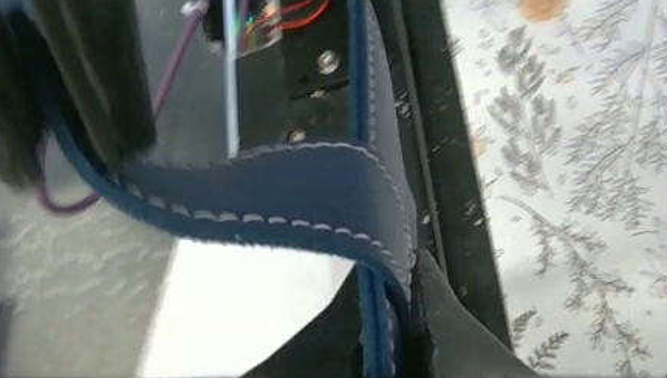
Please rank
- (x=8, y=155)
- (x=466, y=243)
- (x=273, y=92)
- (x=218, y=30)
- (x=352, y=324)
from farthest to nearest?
(x=218, y=30) → (x=273, y=92) → (x=466, y=243) → (x=352, y=324) → (x=8, y=155)

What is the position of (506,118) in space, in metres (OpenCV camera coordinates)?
(0.103, -0.042, 0.389)

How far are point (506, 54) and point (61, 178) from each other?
340 mm

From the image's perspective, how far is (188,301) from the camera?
436 mm

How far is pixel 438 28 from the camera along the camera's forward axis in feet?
1.419

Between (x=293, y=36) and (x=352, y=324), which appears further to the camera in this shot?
(x=293, y=36)

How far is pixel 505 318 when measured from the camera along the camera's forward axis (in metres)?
0.352

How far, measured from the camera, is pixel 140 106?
7.0 cm

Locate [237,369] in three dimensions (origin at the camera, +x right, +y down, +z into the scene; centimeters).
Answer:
(-5.5, 10.6, 40.3)

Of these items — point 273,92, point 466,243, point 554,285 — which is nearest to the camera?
point 554,285

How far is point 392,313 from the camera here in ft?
0.328

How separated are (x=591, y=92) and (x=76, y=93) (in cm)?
35.4

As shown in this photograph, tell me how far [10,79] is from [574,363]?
31.9 cm

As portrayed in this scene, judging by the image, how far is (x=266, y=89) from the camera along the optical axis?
467mm

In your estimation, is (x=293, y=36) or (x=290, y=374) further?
(x=293, y=36)

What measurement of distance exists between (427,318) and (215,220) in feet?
0.129

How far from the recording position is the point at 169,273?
45.0cm

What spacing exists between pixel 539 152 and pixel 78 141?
0.334 metres

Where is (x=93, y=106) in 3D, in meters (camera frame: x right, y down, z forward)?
(-0.023, -0.008, 0.068)

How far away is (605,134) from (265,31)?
0.252 metres

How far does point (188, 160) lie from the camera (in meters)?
0.475

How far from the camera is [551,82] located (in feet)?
1.260

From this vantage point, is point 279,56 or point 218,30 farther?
point 218,30
